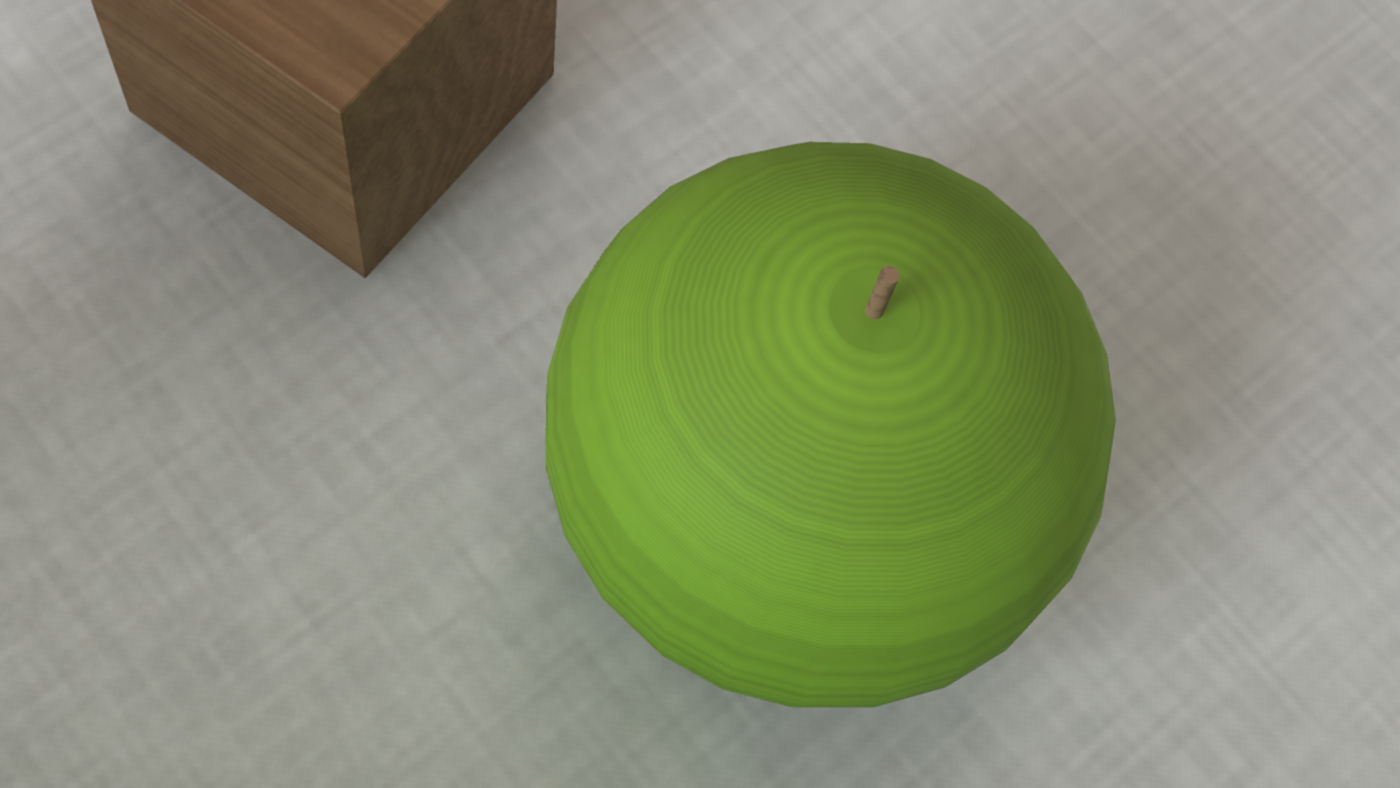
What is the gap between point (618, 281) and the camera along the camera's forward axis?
0.252 m

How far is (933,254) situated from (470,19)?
9.1 cm

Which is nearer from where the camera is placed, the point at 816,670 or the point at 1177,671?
the point at 816,670

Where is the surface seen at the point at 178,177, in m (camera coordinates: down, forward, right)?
(-0.038, 0.322, -0.092)

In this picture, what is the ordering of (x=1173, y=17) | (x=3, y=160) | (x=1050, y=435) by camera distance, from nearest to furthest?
1. (x=1050, y=435)
2. (x=3, y=160)
3. (x=1173, y=17)

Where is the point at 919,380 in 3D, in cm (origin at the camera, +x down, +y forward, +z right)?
(-0.2, 23.6, 2.8)

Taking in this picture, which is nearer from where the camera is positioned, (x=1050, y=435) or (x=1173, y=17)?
(x=1050, y=435)

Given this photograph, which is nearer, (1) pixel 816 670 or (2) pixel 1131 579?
(1) pixel 816 670

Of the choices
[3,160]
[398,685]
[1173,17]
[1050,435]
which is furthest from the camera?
[1173,17]

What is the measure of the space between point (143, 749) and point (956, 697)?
129 millimetres

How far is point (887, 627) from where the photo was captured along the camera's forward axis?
0.241 metres

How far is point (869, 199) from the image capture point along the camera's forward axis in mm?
247

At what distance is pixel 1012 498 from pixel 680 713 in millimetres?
79

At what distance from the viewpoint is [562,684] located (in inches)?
11.54

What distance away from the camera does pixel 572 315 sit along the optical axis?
0.263 meters

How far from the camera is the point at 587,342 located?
25.3 centimetres

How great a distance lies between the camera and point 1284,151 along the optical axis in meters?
0.348

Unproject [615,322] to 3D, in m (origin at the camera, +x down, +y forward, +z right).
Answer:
(-0.010, 0.248, -0.012)

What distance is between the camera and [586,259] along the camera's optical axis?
32.4 centimetres

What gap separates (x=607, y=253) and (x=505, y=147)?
0.250 ft

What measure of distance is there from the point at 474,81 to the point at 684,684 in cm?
10.6

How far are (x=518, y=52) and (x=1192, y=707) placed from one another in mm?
159

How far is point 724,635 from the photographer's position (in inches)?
9.70
